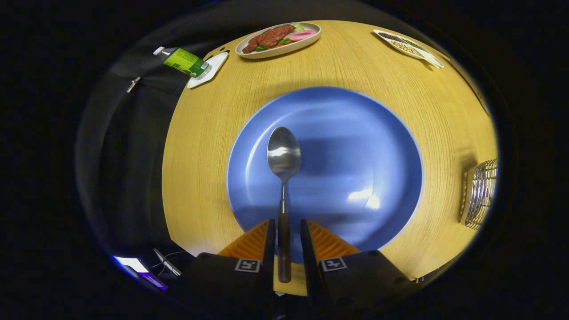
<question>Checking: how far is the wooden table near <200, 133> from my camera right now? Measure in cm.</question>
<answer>22.6cm</answer>
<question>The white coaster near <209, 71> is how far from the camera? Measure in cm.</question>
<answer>25.8cm</answer>
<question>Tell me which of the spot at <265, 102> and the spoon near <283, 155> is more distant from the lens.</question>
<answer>the spot at <265, 102></answer>
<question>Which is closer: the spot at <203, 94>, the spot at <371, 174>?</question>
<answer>the spot at <371, 174></answer>
